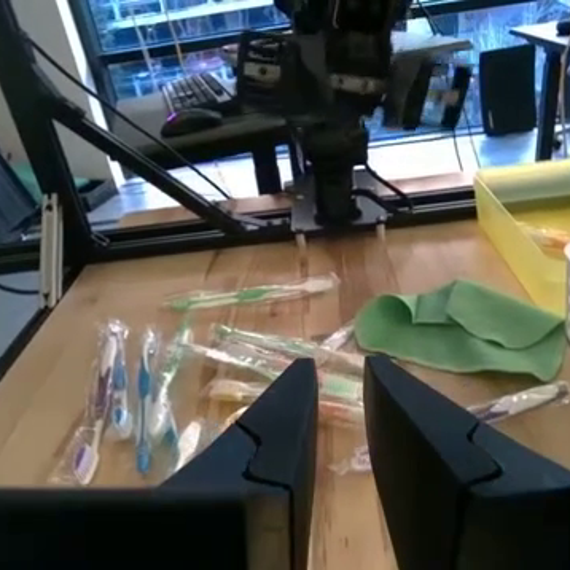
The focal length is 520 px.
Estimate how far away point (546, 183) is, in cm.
67.0
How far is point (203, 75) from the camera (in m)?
1.433
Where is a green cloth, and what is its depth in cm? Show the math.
Position in the image: (459, 328)
Endpoints: (357, 317), (563, 335)
Span in the image = sqrt((563 - 357)**2 + (335 - 317)**2) = 207 px
Physical span ~ 18.4 cm
Distance = focal length * physical span / span in the image = 520 * 18.4 / 207 = 46.2 cm
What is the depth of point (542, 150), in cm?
256.7
